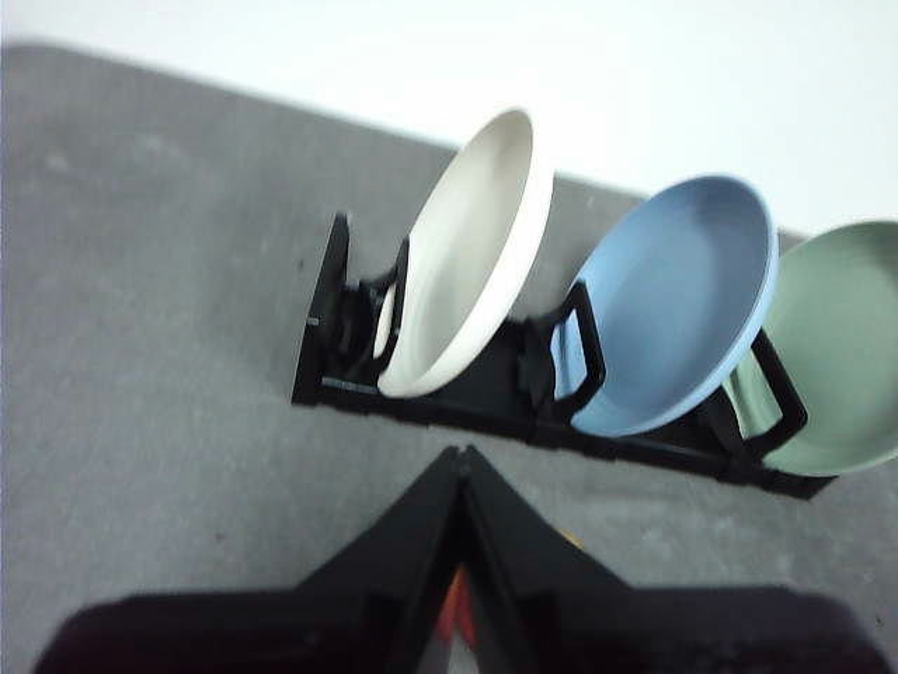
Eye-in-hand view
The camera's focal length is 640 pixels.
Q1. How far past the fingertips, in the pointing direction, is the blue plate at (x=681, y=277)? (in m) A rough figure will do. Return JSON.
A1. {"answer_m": 0.34}

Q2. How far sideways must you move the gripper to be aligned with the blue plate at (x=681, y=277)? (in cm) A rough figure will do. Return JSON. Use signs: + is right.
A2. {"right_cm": 16}

